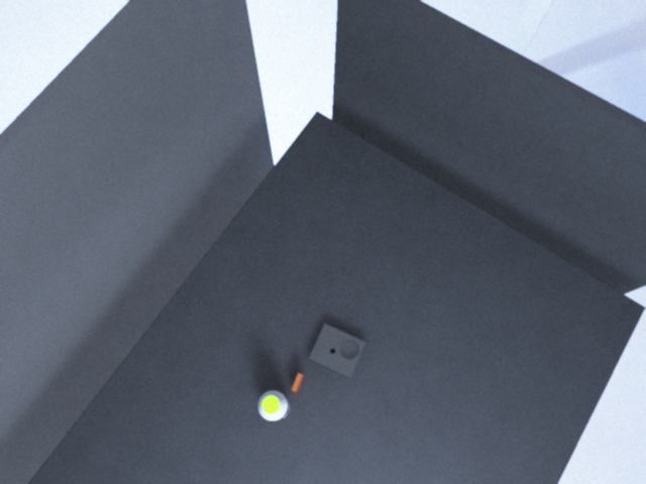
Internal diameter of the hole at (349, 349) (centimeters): 3.7
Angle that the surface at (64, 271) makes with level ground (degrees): 90
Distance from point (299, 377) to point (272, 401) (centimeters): 10.1
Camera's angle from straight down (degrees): 18
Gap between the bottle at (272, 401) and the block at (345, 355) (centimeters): 8.1
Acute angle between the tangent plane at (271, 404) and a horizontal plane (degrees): 0
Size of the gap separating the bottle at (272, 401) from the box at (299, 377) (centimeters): 1.5
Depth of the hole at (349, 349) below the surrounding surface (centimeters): 1.2
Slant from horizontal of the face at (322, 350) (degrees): 0
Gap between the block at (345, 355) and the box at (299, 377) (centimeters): 3.3
